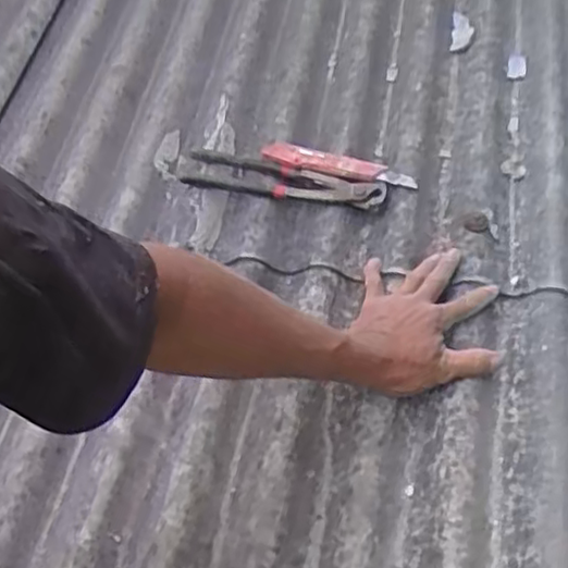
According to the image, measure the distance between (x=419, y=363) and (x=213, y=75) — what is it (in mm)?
472

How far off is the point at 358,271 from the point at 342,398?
137 mm

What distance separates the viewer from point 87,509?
0.632m

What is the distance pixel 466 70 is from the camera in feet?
2.934

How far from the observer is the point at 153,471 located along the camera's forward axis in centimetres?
65.6

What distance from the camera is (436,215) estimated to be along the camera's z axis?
78.5cm

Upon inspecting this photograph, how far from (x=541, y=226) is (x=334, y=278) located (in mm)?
219

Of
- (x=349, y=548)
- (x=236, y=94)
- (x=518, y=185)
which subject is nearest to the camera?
(x=349, y=548)

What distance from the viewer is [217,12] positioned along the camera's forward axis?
3.223 feet

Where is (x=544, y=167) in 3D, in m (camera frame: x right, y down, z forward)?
(0.278, -0.125, 0.788)

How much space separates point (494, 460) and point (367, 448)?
0.364 ft

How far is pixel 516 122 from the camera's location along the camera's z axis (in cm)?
84.8

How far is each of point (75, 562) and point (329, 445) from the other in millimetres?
230

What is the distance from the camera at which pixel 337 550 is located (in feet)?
1.956

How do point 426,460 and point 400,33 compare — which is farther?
point 400,33

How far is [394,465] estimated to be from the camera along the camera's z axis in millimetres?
640

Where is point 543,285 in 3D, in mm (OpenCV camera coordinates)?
(252, 2, 720)

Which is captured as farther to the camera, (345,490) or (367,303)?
(367,303)

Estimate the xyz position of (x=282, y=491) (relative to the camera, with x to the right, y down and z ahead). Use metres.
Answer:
(-0.001, 0.173, 0.626)

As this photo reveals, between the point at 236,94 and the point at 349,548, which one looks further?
the point at 236,94

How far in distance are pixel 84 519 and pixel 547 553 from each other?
0.373 m

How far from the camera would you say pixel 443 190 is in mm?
809

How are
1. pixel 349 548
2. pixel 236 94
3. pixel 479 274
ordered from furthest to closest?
pixel 236 94 → pixel 479 274 → pixel 349 548
